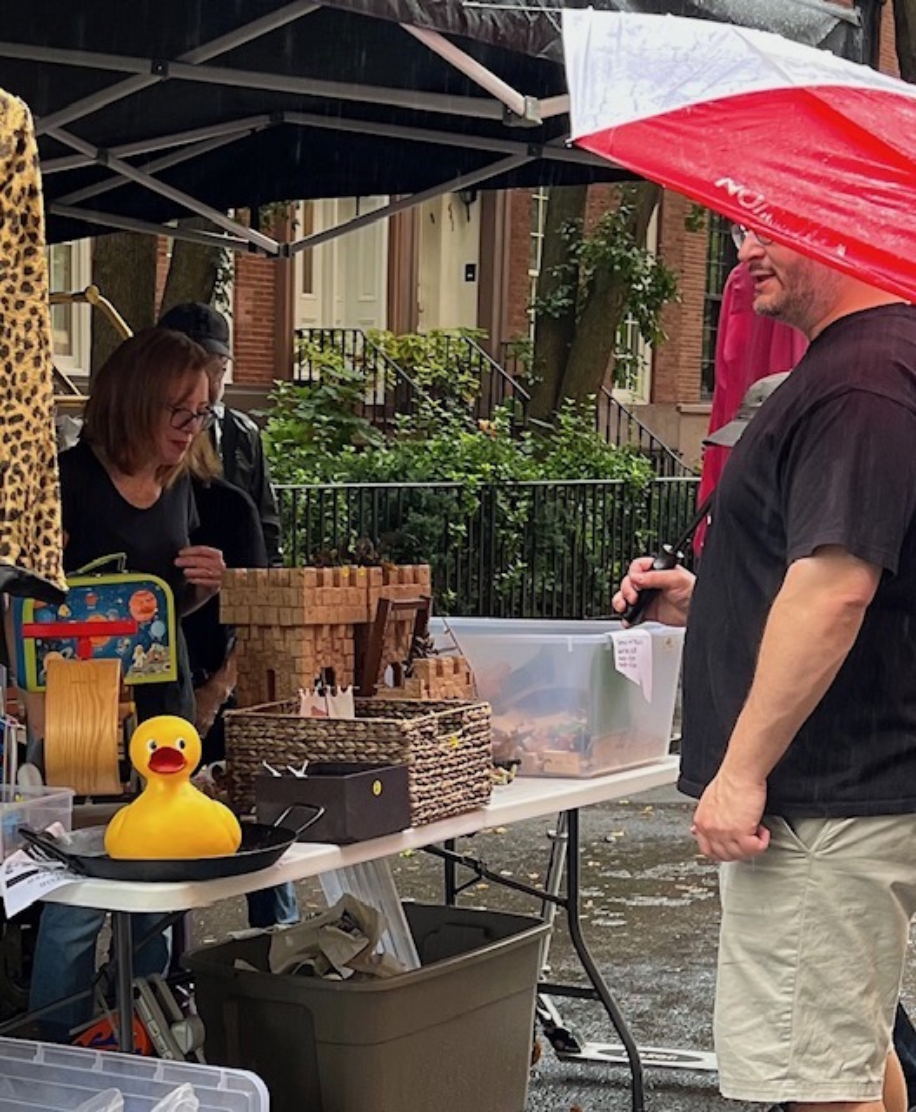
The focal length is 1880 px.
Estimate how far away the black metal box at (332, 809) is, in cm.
382.8
